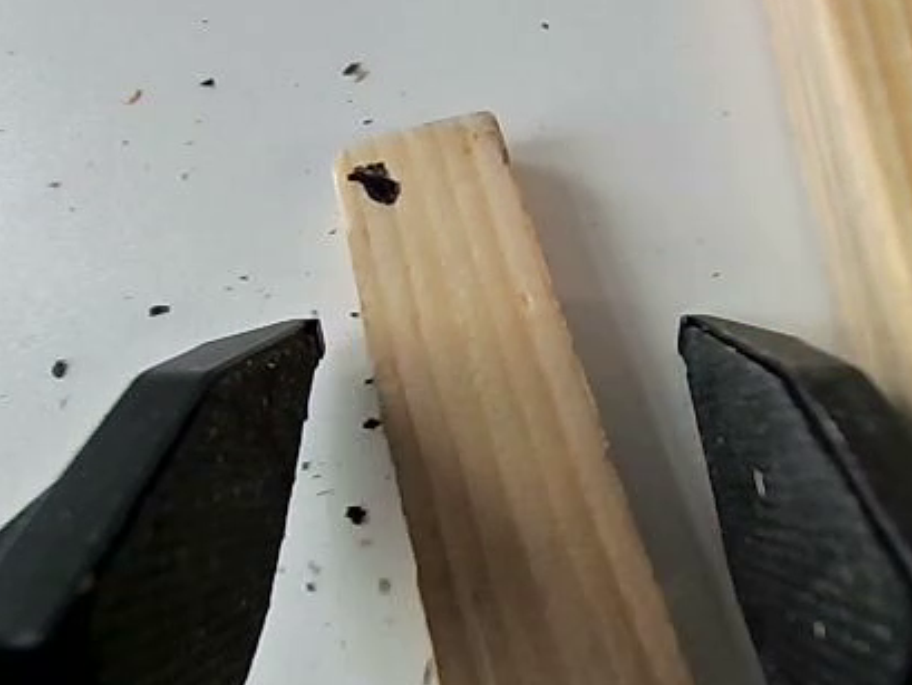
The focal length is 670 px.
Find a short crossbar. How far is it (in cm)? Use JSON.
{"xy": [493, 474], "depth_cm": 8.5}
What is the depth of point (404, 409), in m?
0.090
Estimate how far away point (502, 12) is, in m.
0.120
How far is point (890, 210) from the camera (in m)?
0.086
